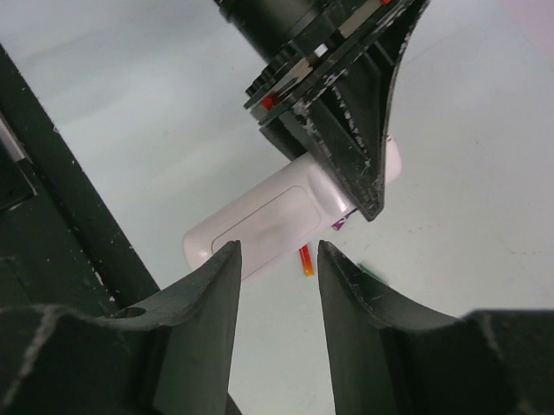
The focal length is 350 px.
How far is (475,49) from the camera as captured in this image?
0.539 meters

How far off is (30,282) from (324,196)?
0.312 metres

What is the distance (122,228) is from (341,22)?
0.991 feet

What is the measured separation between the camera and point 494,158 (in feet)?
1.612

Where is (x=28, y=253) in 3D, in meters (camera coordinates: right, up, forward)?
(-0.245, -0.046, 0.341)

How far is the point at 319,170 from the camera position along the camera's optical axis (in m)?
0.191

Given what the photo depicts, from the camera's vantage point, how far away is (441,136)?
1.582ft

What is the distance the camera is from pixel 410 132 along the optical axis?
18.64 inches

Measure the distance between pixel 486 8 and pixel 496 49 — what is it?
8.1 cm

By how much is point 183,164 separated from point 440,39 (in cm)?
44.0

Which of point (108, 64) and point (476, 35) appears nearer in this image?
point (108, 64)

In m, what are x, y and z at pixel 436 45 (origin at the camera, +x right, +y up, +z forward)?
(0.245, 0.250, 0.525)

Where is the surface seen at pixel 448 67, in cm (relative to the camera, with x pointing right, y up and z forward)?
(26.1, 21.3, 51.9)

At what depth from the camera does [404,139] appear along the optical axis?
0.469 metres

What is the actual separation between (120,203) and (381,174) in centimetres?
29.1

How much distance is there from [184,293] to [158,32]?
1.448ft

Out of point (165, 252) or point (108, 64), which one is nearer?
point (165, 252)

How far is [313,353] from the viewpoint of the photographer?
373mm

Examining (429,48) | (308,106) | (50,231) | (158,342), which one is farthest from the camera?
(429,48)

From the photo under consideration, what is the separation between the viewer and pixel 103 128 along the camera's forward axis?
1.282 feet

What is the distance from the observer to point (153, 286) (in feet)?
1.186

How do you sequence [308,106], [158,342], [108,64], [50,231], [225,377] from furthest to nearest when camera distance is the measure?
1. [108,64]
2. [50,231]
3. [308,106]
4. [225,377]
5. [158,342]

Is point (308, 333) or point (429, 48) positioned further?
point (429, 48)
